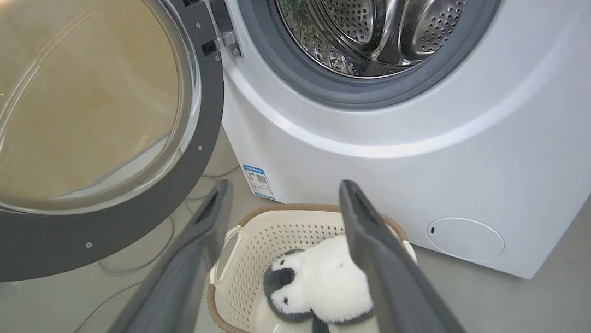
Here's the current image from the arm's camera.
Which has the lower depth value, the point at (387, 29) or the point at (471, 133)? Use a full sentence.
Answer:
Checking the point at (387, 29) against the point at (471, 133), the one with less depth is the point at (471, 133).
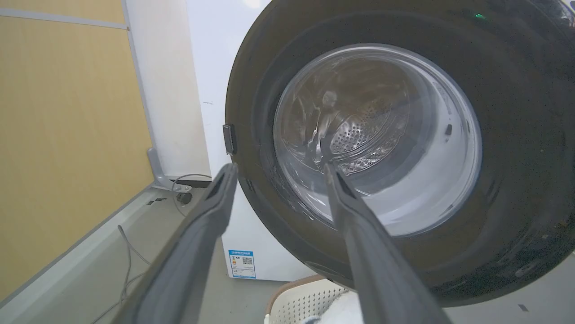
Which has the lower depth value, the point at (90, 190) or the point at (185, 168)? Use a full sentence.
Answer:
Checking the point at (90, 190) against the point at (185, 168), the one with less depth is the point at (90, 190).
